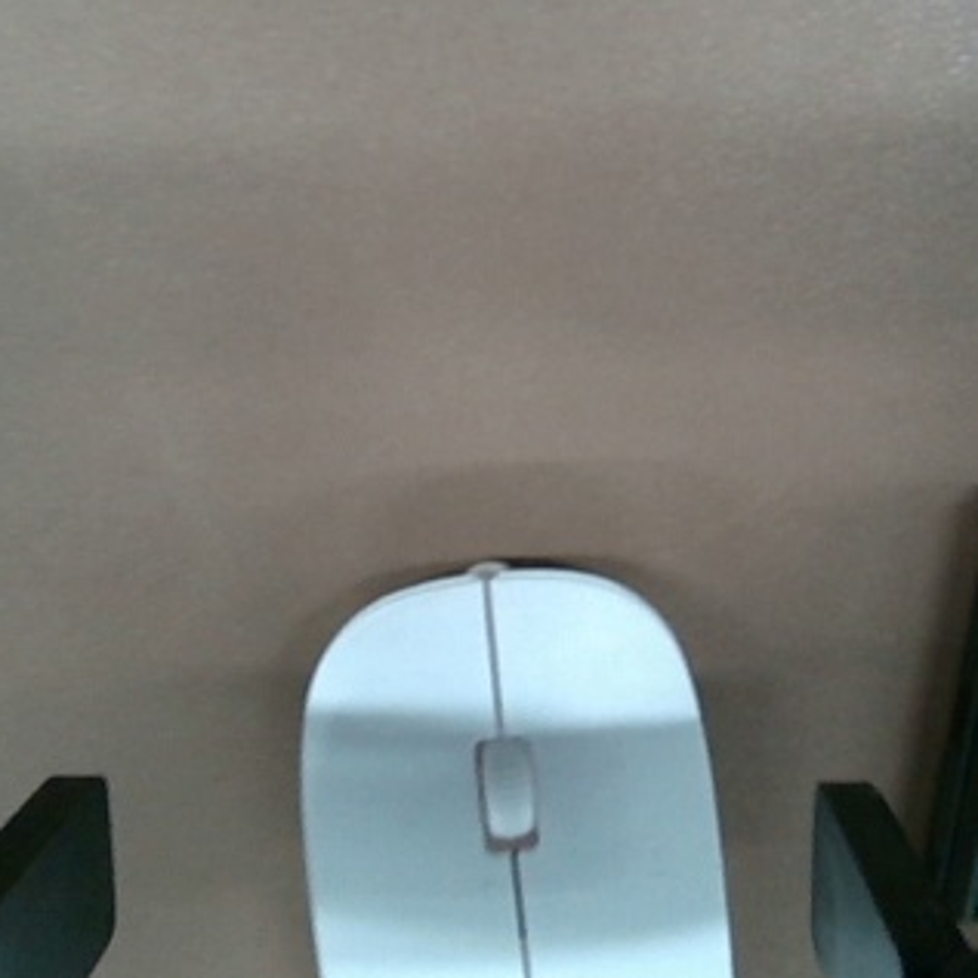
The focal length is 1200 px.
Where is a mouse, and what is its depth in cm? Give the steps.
Pixel: (510, 812)
Edges: (305, 863), (717, 834)
Apparent size = √((717 - 305)² + (863 - 834)²) = 413 px
Real size ≈ 5.6 cm
Depth = focal length × real size / apparent size = 1200 × 5.6 / 413 = 16.3 cm
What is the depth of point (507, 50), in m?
0.157
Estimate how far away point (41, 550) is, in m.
0.171
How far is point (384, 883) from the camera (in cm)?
16.1
